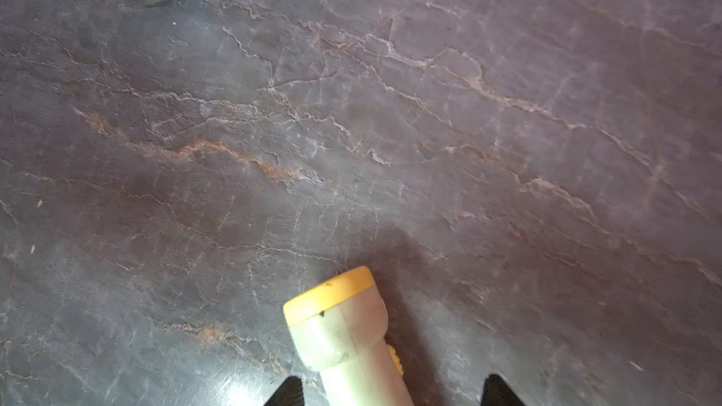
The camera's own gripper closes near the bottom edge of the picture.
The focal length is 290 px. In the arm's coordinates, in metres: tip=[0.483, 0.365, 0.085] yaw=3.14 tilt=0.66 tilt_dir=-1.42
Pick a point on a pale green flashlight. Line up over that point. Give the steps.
Pale green flashlight: pixel (368, 402)
Going straight down, the gripper lands at: (398, 368)
Gap right in the picture ~ -0.012 m
Gap up in the picture ~ -0.011 m
Picture right, in the arm's axes = (cos(yaw), sin(yaw)) = (cos(3.14), sin(3.14)) = (-1.000, 0.002)
Picture up, in the arm's axes = (-sin(yaw), cos(yaw)) = (-0.002, -1.000)
Move = gap right * picture right + gap up * picture up = -0.012 * (-1.000, 0.002) + (-0.011) * (-0.002, -1.000) = (0.012, 0.011) m
New position = tip + move = (0.483, 0.365) + (0.012, 0.011) = (0.495, 0.376) m
Length of the move = sqrt(0.012**2 + 0.011**2) = 0.016 m
Already lined up (within 0.02 m)? 0.016 < 0.02, so yes
